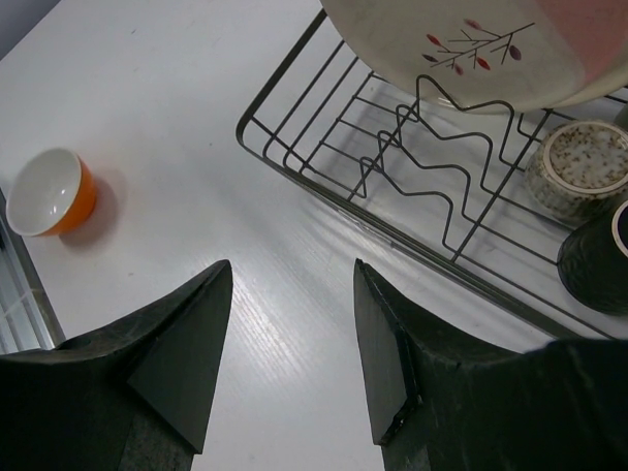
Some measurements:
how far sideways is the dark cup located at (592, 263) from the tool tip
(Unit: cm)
19 cm to the right
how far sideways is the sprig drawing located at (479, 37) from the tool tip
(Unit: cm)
12 cm to the right
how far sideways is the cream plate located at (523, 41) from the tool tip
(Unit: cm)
15 cm to the right
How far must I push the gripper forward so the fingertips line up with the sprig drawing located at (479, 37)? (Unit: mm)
197 mm
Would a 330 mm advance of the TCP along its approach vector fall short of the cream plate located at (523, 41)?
no
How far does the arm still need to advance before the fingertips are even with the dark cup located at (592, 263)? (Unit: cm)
7 cm
